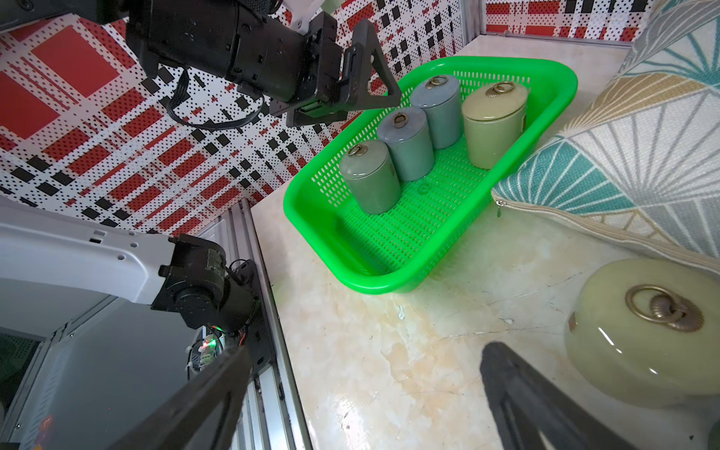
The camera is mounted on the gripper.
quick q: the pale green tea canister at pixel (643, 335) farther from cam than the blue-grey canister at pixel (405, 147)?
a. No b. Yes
a
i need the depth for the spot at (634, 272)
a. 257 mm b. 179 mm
b
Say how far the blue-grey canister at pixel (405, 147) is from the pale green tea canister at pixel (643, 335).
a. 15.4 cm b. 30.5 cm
b
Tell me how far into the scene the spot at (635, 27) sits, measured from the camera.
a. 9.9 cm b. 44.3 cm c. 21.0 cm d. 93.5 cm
b
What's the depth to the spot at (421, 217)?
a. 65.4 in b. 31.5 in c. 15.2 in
c
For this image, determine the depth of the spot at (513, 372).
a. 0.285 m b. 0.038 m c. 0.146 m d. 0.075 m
d
